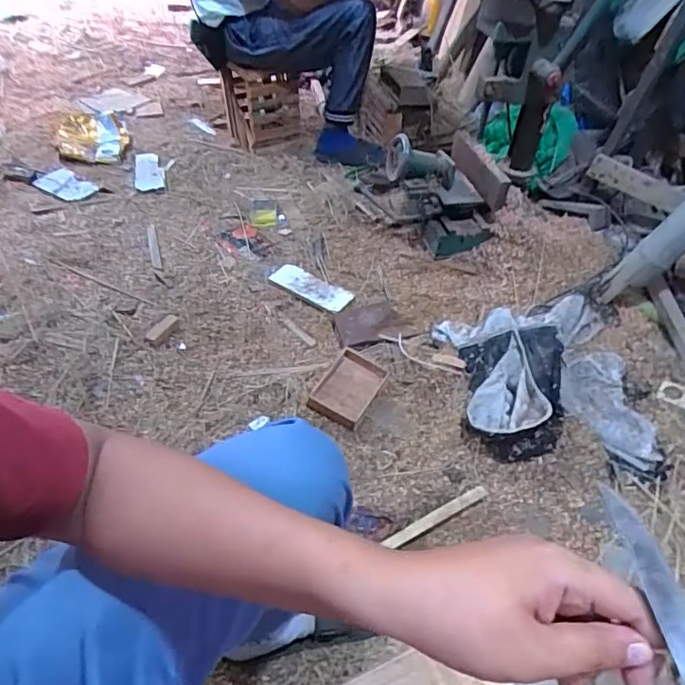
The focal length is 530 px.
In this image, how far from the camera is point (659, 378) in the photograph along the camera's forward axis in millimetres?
1192

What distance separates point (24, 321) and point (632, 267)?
4.496 ft

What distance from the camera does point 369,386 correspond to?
3.693ft

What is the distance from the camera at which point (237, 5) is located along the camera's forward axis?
143.2 cm

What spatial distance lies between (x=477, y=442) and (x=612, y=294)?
52.8 cm

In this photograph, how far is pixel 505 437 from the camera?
3.366 ft

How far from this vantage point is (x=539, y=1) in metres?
1.046

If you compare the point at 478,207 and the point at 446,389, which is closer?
the point at 446,389

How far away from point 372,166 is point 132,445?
1.513 metres

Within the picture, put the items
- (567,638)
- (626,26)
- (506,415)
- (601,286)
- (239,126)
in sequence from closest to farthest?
(567,638) < (506,415) < (601,286) < (239,126) < (626,26)

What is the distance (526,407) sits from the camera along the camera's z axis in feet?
3.416

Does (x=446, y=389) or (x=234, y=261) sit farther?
(x=234, y=261)

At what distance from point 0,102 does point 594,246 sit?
6.605 ft

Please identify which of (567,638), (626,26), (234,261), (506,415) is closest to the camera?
(567,638)

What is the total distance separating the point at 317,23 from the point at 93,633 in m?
1.683

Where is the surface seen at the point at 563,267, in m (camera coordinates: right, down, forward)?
(0.543, -0.185, 1.305)

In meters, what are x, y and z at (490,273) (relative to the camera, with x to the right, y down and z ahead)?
(0.372, -0.172, 1.333)

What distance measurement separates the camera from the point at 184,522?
34.2 cm

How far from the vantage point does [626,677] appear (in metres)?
0.273

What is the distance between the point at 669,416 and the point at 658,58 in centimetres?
89.7

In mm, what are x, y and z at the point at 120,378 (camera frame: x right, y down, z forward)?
(-467, 77, 1116)

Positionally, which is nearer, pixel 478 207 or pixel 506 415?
pixel 506 415

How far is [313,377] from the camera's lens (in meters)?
1.137
